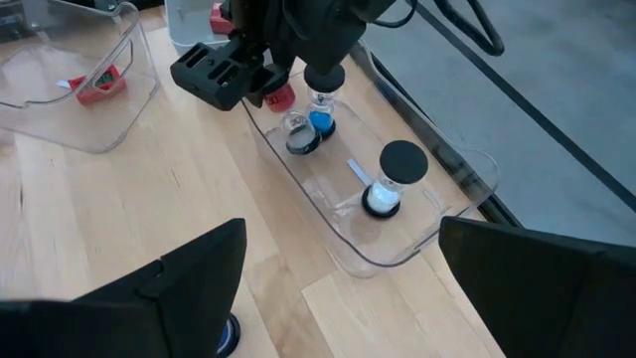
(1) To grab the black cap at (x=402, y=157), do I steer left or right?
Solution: To center on the black cap at (x=402, y=157), the arm must translate right.
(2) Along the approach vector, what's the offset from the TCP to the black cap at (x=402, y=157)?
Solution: The approach-axis offset between the TCP and the black cap at (x=402, y=157) is 0.204 m.
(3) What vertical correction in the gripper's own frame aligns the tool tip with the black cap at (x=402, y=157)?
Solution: The up/down move of the end effector in its own frame that lines it up with the black cap at (x=402, y=157) is 0.036 m down.
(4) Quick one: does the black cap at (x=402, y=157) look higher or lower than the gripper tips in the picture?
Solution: In the picture, the black cap at (x=402, y=157) appears higher than the gripper tips.
